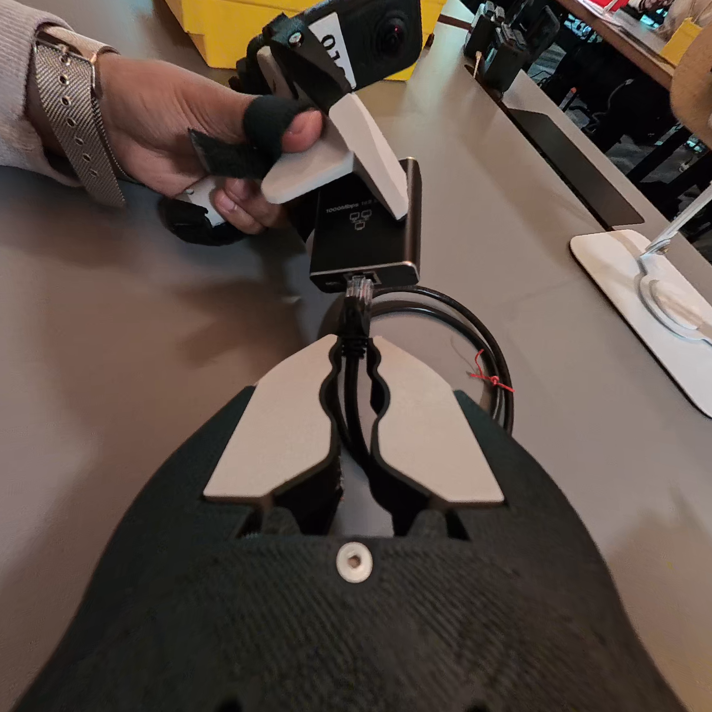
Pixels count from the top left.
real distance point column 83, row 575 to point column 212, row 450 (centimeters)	10.7
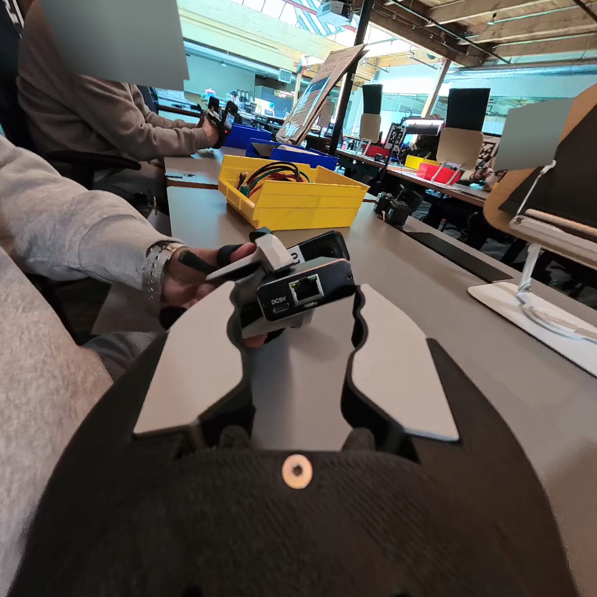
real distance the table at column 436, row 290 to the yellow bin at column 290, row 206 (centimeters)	32.1
